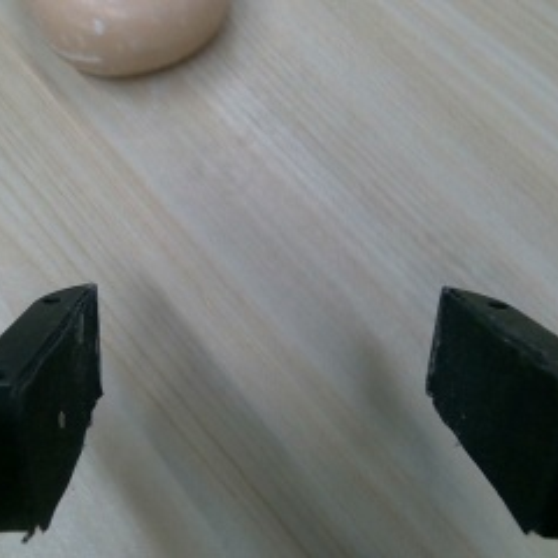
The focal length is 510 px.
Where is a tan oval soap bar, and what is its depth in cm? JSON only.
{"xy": [119, 38], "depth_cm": 12.9}
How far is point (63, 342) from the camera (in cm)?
7.7
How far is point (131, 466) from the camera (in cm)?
11.9
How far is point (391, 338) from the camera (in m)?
0.124
